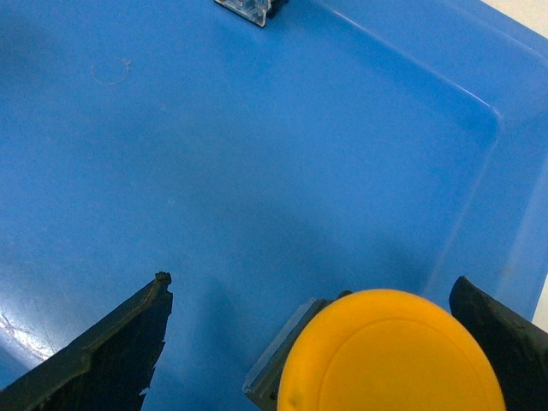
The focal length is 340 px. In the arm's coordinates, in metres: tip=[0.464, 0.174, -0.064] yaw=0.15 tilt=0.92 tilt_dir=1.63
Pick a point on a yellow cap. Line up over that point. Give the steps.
Yellow cap: at (394, 358)
Spot straight below the gripper: (293, 305)
Gap right in the picture ≈ 0.007 m
Gap up in the picture ≈ -0.017 m
Picture right, in the arm's axes = (cos(yaw), sin(yaw)) = (cos(0.15), sin(0.15)) = (0.989, 0.149)
Picture up, in the arm's axes = (-sin(yaw), cos(yaw)) = (-0.149, 0.989)
Move = gap right × picture right + gap up × picture up = 0.007 × (0.989, 0.149) + (-0.017) × (-0.149, 0.989) = (0.009, -0.016) m
Target = tip + move = (0.464, 0.174) + (0.009, -0.016) = (0.473, 0.158) m
Distance to move = √(0.009² + (-0.016)²) = 0.018 m
Lined up before moving (within 0.02 m)? 0.018 < 0.02, so yes
